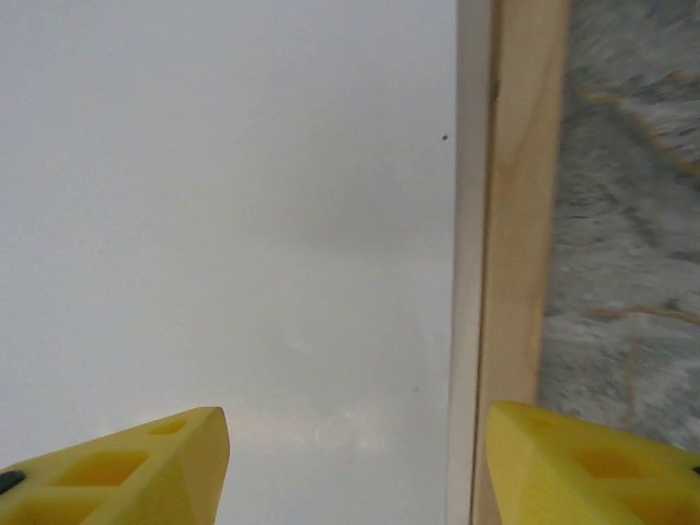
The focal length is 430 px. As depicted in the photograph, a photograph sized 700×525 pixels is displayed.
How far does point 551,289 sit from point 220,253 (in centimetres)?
10.7

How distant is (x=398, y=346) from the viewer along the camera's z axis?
0.141 m

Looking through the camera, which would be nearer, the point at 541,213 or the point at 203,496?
the point at 203,496

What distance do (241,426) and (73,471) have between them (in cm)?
9.5

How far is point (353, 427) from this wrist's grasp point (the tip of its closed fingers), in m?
0.062

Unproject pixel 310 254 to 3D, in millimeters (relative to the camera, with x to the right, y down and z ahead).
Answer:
(-13, -3, 138)

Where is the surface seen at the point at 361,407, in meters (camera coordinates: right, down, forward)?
(0.003, 0.050, 0.148)

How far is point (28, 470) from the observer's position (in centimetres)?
6.6

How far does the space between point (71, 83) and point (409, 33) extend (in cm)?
10.9

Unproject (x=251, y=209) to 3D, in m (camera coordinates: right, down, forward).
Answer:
(-0.032, -0.017, 0.138)

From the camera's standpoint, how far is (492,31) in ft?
0.373

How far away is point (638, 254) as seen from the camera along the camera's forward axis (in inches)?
4.90

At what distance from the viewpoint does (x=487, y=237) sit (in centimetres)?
12.2

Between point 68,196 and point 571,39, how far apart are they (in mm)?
165

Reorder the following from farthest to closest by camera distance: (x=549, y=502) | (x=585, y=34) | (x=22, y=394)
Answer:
(x=22, y=394) → (x=585, y=34) → (x=549, y=502)

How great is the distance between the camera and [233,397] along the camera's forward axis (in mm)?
155

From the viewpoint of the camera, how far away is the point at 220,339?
150 mm

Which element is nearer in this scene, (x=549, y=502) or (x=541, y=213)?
(x=549, y=502)

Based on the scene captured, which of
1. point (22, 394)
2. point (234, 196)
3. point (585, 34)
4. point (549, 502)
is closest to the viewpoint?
point (549, 502)

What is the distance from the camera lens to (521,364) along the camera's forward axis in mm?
124

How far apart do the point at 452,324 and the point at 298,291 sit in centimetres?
5.1

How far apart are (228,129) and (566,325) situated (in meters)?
0.122

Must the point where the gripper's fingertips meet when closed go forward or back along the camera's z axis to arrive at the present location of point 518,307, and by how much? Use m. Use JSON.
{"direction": "forward", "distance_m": 0.028}

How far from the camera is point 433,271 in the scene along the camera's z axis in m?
0.134

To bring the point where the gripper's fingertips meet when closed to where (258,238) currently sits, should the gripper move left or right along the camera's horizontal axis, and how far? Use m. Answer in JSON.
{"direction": "left", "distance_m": 0.031}

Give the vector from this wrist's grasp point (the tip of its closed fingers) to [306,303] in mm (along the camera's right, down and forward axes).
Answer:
(-16, -22, 49)

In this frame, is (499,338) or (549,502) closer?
(549,502)
